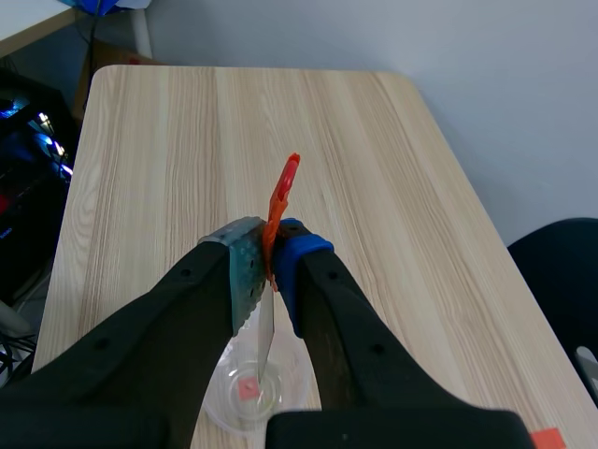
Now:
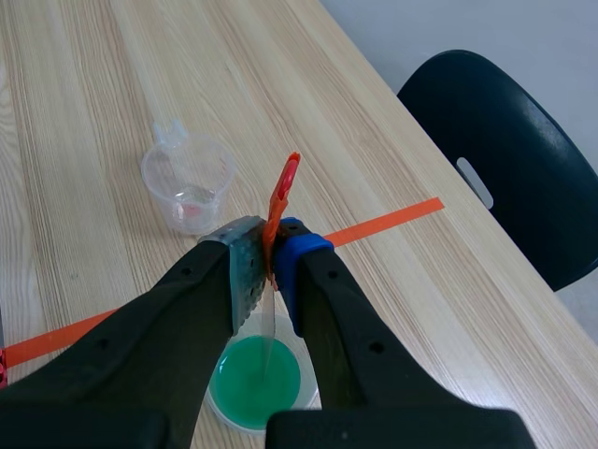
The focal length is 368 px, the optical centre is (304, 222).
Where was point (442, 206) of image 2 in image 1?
[563, 445]
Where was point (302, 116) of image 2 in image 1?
[397, 274]
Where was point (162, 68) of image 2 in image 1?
[252, 186]
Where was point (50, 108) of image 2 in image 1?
[129, 220]
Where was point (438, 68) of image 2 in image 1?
[573, 237]
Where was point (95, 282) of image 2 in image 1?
out of view
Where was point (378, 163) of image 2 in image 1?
[482, 358]
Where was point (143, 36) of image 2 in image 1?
[241, 143]
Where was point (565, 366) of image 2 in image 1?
out of view
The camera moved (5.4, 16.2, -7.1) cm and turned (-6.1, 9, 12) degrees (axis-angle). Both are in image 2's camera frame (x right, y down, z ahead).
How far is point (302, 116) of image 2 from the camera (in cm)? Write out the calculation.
In image 1: (397, 274)
Lens distortion: small
With the camera's turn undone = (397, 274) rotated by (6.1, -9, -12) degrees = (342, 220)
Shift in y = 220 - 116 = 104 px
Pixels from centre = 220 - 222 = -2 px
Depth = (focal length * move down - pixels from centre * move ahead) / shift = (368 * 16.2 - (-2) * (-7.1)) / 104 = (5961.6 - 14.2) / 104 = 5947.4 / 104 = 57.2 cm
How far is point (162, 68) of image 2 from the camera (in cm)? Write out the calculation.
In image 1: (252, 186)
Lens distortion: small
With the camera's turn undone = (252, 186) rotated by (6.1, -9, -12) degrees = (179, 163)
Shift in y = 163 - 68 = 95 px
Pixels from centre = 163 - 222 = -59 px
Depth = (focal length * move down - pixels from centre * move ahead) / shift = (368 * 16.2 - (-59) * (-7.1)) / 95 = (5961.6 - 418.9) / 95 = 5542.7 / 95 = 58.3 cm
